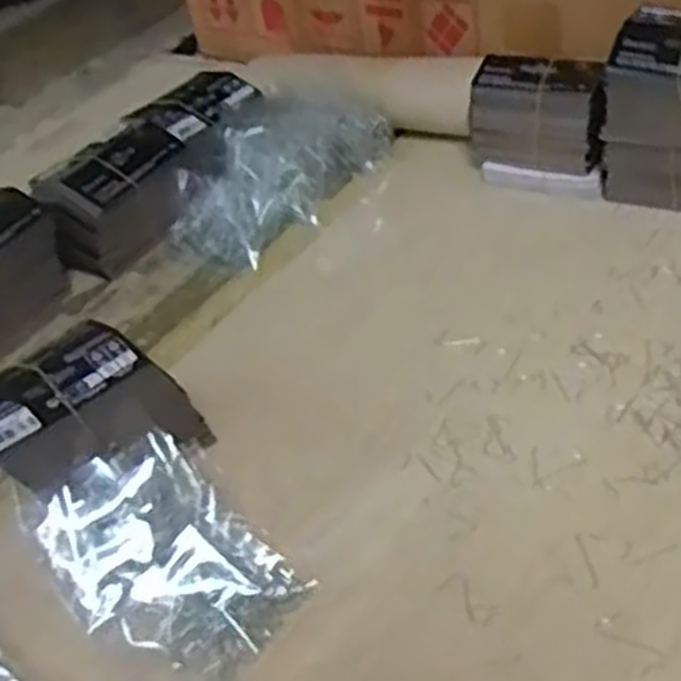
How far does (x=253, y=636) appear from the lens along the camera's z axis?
18.25 inches

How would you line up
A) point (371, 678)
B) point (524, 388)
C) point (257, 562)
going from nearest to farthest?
point (371, 678)
point (257, 562)
point (524, 388)

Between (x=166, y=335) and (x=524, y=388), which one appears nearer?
(x=524, y=388)

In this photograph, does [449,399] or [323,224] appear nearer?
[449,399]

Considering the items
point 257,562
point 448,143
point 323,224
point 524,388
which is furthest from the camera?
point 448,143

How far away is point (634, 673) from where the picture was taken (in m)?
0.419

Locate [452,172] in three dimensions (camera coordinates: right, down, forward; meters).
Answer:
(0.096, -0.143, 0.798)

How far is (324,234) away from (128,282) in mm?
153

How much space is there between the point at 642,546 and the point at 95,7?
1.059m

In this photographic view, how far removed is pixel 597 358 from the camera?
582 millimetres

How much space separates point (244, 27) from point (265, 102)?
0.296 metres

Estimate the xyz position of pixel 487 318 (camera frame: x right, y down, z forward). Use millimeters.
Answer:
(100, -15, 626)

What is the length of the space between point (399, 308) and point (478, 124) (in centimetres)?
19.7

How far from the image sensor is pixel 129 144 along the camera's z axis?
0.757 metres

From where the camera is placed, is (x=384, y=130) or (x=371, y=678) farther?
(x=384, y=130)

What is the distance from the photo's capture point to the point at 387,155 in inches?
32.16

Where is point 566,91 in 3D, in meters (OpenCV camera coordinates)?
(0.171, -0.188, 0.702)

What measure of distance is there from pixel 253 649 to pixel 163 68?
78.7 cm

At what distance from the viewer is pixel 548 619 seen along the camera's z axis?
1.462ft

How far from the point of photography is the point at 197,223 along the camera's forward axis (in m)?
0.745

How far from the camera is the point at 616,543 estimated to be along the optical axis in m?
0.475

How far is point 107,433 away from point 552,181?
40.6 cm

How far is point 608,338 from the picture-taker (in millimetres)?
597
